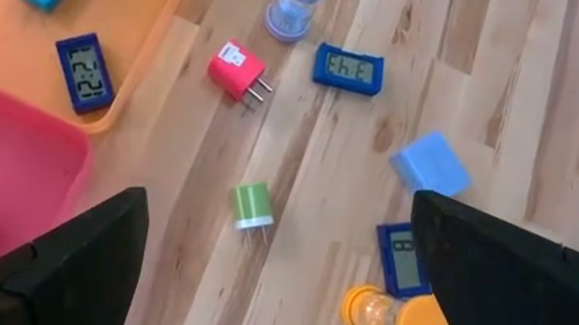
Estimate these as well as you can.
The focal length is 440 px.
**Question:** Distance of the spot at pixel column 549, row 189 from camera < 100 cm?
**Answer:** yes

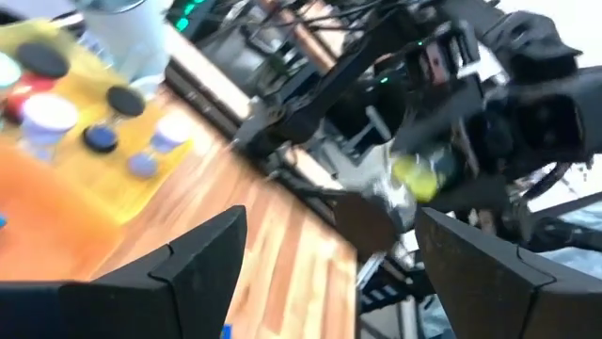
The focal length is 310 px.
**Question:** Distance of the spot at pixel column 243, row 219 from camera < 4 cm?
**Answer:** no

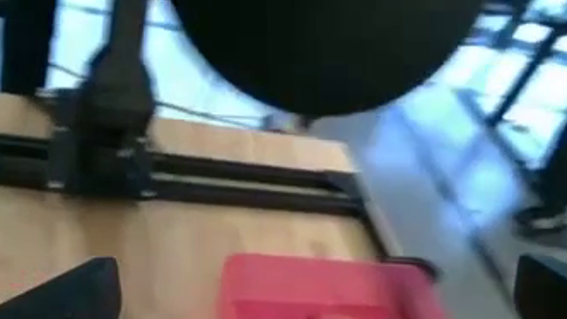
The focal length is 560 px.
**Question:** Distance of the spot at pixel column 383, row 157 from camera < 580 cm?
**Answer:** yes

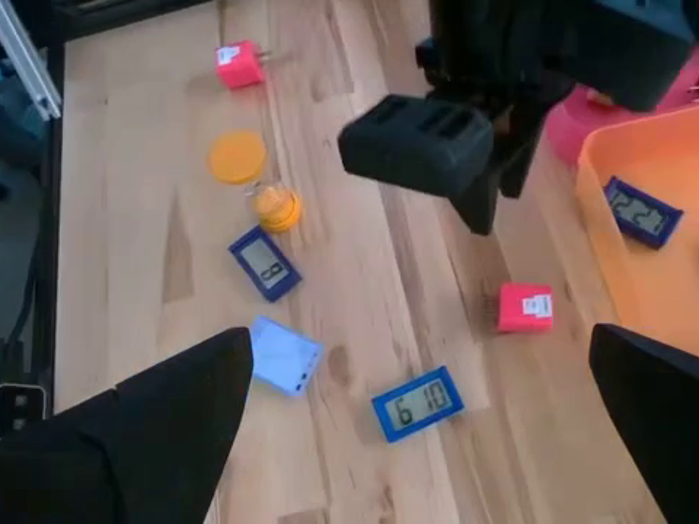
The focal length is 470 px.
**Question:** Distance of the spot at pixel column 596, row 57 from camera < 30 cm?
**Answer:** yes

